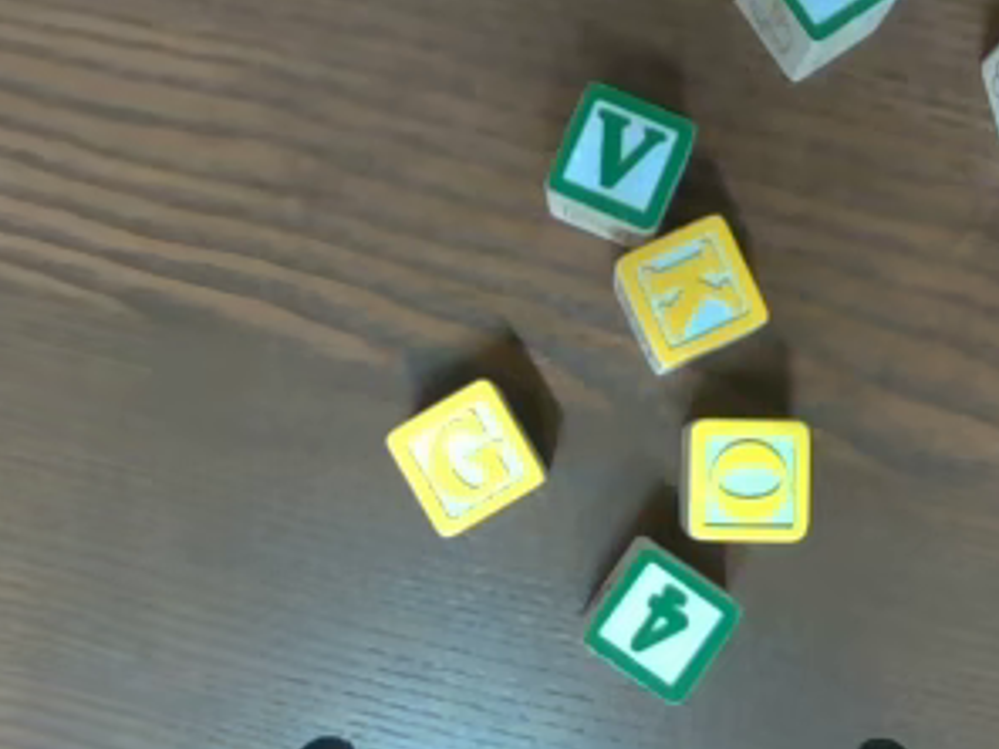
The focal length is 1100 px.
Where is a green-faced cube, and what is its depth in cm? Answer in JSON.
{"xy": [663, 615], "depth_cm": 27.1}
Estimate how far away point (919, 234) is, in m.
0.305
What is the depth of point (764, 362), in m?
0.303
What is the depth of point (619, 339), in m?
0.304
